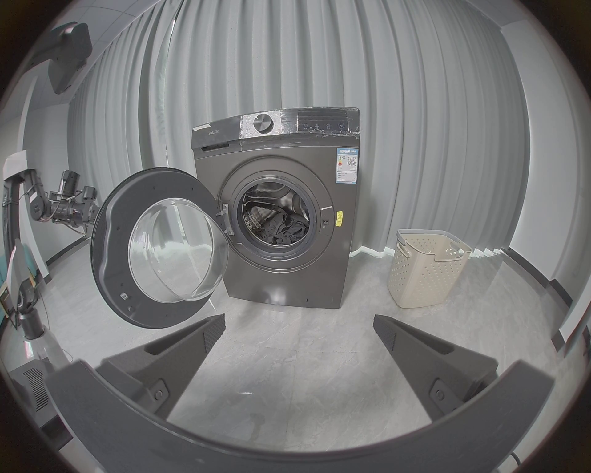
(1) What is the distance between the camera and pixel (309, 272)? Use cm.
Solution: 65.0 cm
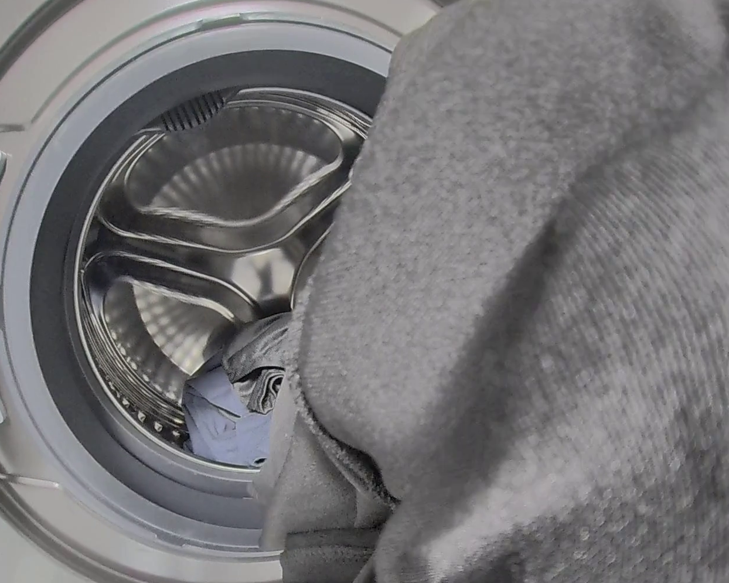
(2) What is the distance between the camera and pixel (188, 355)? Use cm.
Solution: 40.3 cm
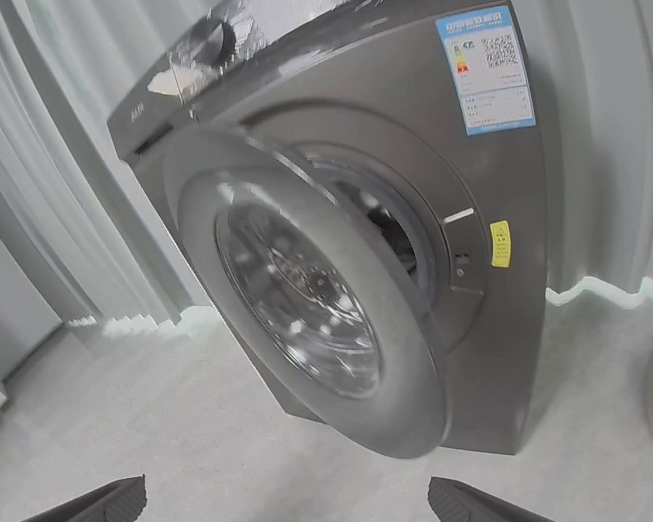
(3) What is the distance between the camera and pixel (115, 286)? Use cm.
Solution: 163.8 cm
